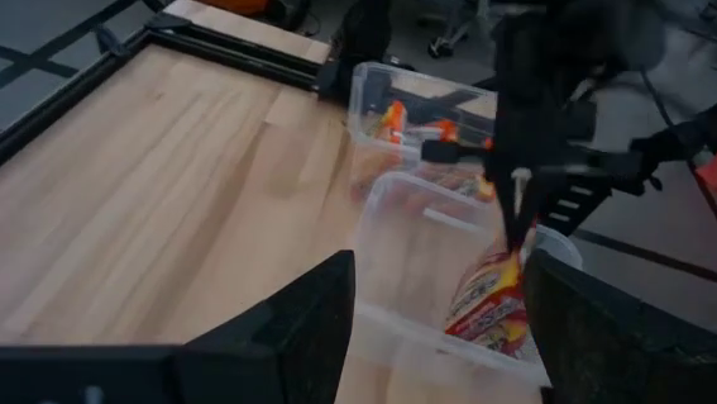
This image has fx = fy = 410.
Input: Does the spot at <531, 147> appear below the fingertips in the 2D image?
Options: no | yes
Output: no
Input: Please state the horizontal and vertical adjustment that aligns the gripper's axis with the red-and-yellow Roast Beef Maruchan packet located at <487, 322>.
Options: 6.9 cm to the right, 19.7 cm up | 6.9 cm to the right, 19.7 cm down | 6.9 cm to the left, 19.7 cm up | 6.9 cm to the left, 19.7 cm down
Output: 6.9 cm to the right, 19.7 cm down
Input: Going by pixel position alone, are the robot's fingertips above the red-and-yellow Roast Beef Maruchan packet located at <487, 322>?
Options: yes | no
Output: yes
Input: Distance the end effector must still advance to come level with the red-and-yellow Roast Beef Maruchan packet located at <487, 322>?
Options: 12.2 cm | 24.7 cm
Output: 24.7 cm
